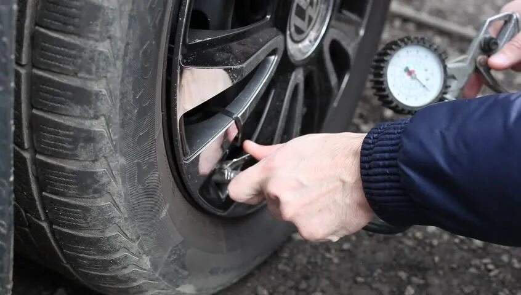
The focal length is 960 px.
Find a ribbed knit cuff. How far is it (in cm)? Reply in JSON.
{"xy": [386, 174], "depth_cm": 78.3}
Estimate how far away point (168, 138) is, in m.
0.845
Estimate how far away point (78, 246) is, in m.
0.826
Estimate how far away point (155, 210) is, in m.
0.842
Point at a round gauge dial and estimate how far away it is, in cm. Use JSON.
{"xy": [409, 74], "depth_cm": 101.0}
